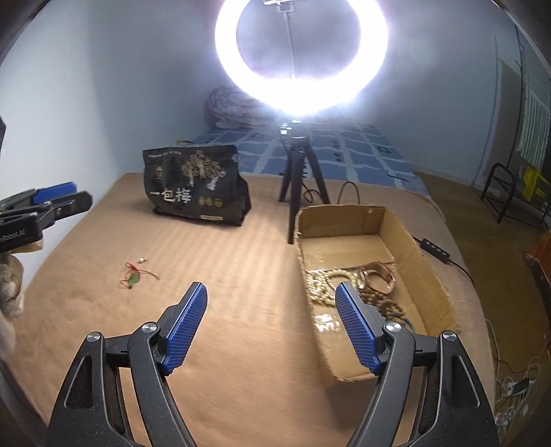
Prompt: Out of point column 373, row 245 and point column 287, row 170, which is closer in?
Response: point column 373, row 245

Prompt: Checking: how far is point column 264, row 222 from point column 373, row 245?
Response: approx. 20.8cm

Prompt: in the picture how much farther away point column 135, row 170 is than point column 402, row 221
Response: approx. 25.3cm

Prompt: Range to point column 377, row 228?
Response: approx. 35.6cm

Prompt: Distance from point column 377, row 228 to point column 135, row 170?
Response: approx. 79.1cm

